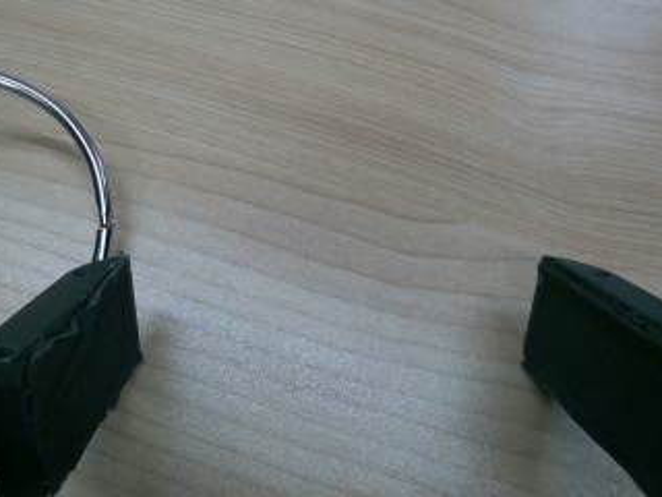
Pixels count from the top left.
Estimate how far from the lens the spot at <404, 139> is. Use m. Tell me briefly.
Somewhere near 0.130 metres.

Of the spot at <582, 417> and the spot at <309, 355>, which has the smaller depth? Tell me briefly.
Closer: the spot at <582, 417>

How far off is the spot at <443, 261> from whoever took this picture, in m? Tell me briefly.
Around 0.113 metres.

Tell me if the spot at <456, 268> is nearer to the camera than 0.28 metres. Reply YES or NO.
YES

